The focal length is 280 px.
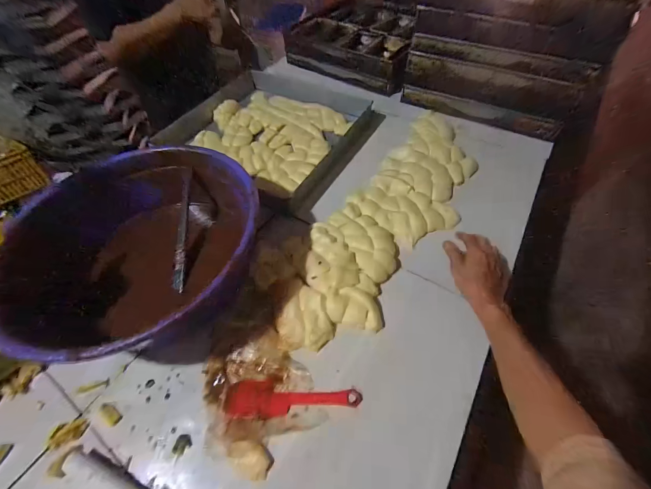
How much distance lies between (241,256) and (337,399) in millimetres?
311

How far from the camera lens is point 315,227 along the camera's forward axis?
591 millimetres

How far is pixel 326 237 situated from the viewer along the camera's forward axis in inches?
22.50

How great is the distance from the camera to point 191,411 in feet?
1.402

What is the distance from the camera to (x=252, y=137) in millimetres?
811

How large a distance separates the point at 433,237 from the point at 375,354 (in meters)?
0.245

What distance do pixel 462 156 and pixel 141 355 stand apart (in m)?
0.817

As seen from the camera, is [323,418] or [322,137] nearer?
[323,418]

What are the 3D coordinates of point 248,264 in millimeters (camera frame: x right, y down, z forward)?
(-154, 41, 564)

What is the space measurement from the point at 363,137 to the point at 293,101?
29.4 centimetres

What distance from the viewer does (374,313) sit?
48.1 cm

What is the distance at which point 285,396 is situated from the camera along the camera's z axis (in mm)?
432

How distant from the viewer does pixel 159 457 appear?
0.397 meters

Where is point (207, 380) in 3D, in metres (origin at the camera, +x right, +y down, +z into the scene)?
(-0.188, 0.215, 0.447)

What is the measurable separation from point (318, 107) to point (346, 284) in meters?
0.606

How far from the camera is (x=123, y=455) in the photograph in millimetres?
398

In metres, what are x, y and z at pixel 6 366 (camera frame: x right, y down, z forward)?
(-0.506, 0.194, 0.446)

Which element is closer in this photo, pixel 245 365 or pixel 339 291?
pixel 245 365

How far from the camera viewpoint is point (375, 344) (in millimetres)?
456

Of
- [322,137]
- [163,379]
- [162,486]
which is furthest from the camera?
[322,137]

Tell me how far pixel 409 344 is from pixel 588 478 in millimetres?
217

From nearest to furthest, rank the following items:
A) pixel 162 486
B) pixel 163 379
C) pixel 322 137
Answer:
pixel 162 486 → pixel 163 379 → pixel 322 137

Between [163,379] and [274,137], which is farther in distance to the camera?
[274,137]
